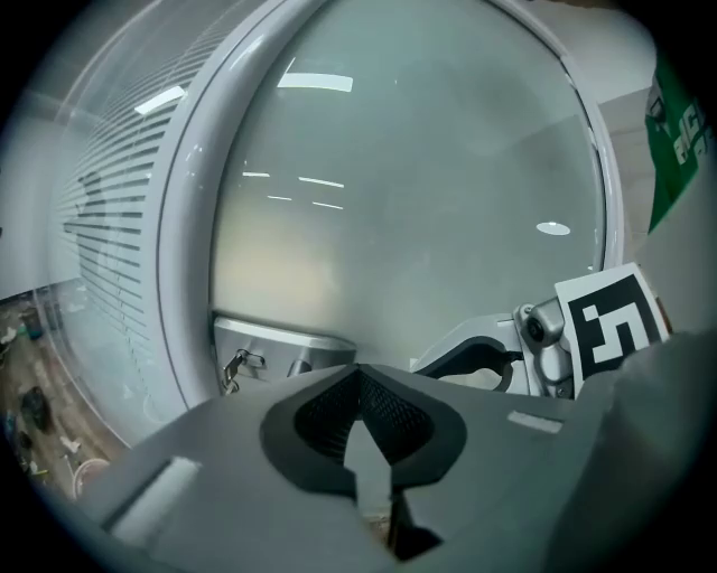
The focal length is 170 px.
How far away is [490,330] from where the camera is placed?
0.122 meters

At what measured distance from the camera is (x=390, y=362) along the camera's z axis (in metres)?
0.203

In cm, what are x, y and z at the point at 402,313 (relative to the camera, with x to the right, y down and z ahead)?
(5.2, 3.8, 19.1)

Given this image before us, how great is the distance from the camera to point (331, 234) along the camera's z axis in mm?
167

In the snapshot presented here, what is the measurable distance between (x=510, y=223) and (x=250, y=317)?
358 millimetres

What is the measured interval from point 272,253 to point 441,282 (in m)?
0.191

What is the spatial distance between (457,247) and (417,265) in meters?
0.056

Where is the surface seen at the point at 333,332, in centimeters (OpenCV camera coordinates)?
(-2.8, 6.0, 18.9)

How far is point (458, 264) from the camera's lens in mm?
185

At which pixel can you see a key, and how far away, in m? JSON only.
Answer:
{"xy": [235, 364], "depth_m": 0.157}

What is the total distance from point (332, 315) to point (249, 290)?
96 mm

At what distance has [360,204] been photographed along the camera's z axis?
16.3cm

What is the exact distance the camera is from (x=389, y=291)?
0.185m

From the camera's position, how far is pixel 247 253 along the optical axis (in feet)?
0.518

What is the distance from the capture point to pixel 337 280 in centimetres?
17.7
